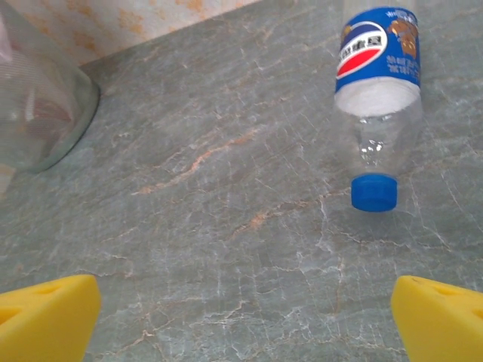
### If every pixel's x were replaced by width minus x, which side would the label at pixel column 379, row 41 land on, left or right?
left

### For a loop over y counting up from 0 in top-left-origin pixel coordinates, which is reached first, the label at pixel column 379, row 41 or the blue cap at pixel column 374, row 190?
the label

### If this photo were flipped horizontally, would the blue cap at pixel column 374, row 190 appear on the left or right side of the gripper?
left

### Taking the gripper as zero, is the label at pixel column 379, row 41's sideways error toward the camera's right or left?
right

